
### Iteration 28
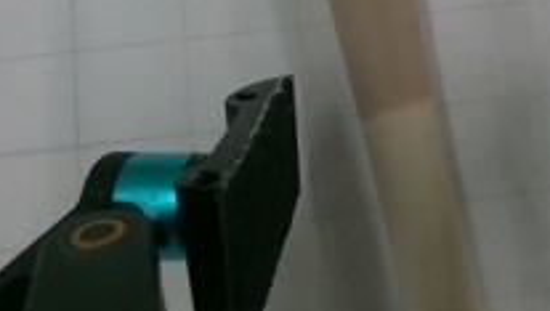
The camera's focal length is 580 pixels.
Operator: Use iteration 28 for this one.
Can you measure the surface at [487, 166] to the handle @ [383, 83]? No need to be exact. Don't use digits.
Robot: three centimetres
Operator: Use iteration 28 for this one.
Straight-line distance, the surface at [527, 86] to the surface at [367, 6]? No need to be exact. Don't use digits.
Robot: four centimetres

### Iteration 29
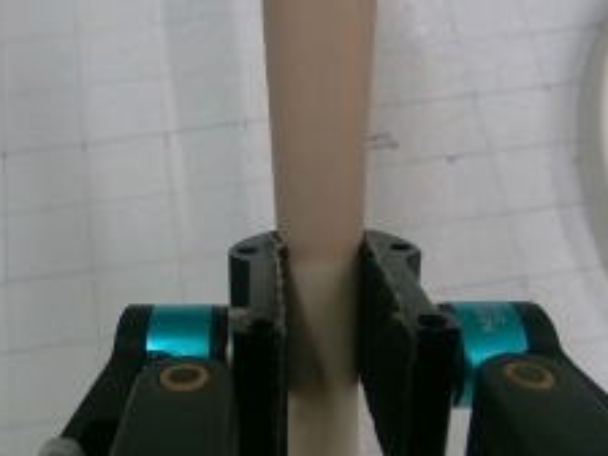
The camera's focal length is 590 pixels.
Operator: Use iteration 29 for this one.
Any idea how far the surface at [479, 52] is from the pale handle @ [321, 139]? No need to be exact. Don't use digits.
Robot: thirteen centimetres
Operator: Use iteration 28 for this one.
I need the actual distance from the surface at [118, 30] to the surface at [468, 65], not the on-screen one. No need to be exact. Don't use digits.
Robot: seven centimetres
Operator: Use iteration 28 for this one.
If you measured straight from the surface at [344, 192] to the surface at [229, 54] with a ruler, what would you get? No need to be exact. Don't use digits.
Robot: four centimetres
